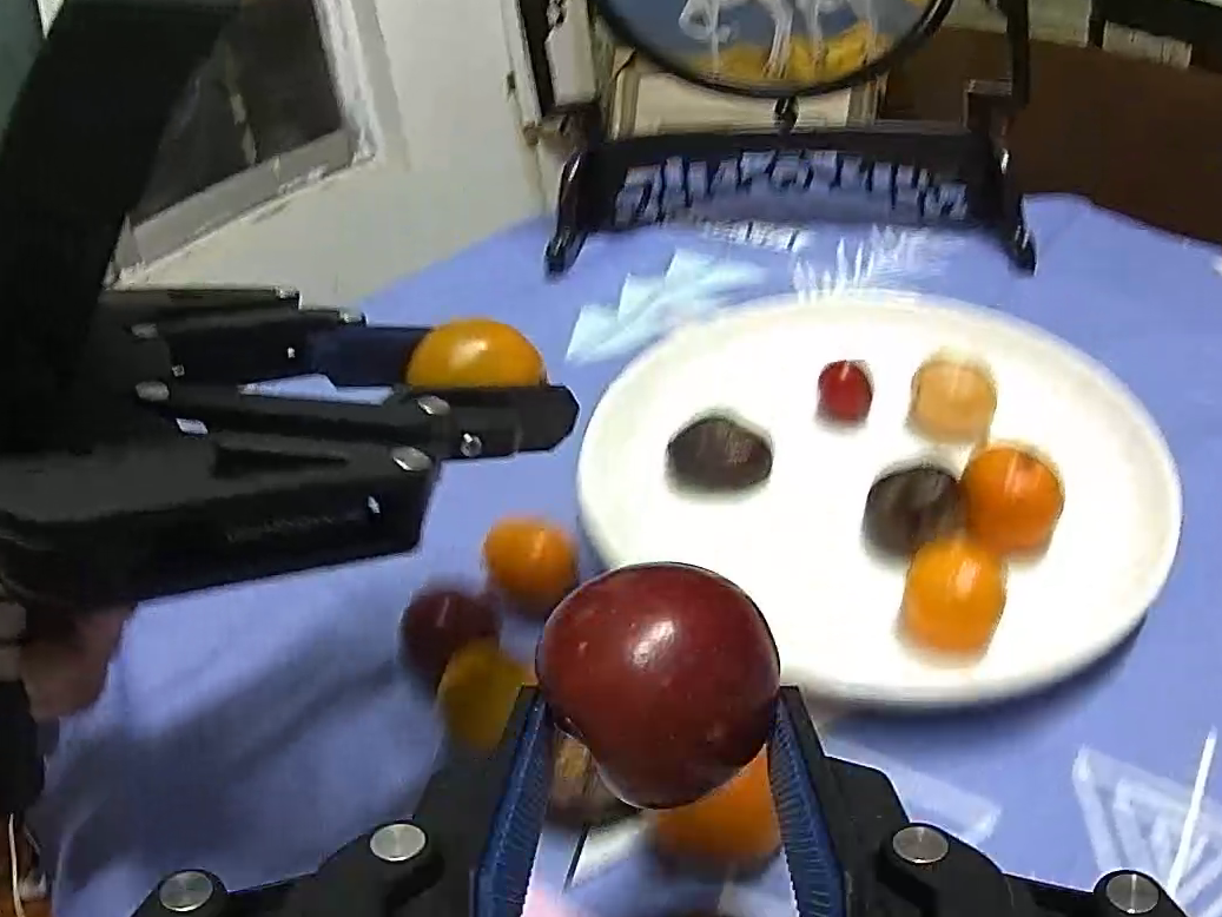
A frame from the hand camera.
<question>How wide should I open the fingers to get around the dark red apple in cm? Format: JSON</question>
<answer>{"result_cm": 3.4}</answer>
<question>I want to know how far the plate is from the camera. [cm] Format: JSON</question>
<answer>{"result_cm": 29.0}</answer>
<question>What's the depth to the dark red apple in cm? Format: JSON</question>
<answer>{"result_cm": 10.2}</answer>
